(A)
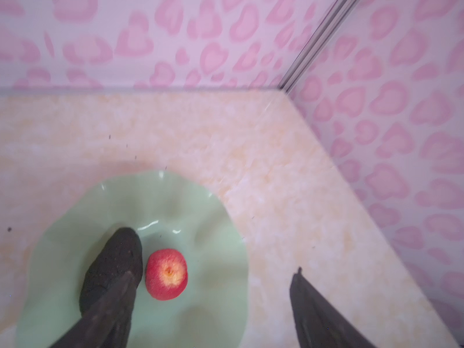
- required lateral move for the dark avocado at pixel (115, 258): Left
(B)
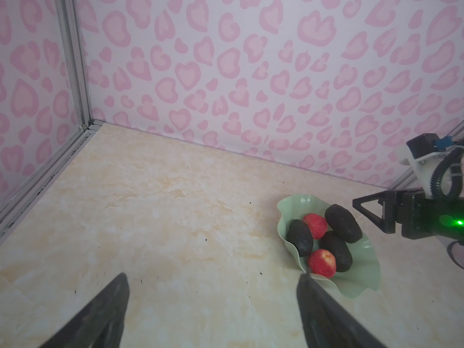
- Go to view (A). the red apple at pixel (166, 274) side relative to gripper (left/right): Left
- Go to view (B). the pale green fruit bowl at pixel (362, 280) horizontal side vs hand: Right
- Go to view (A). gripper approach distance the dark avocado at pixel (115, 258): 9 cm
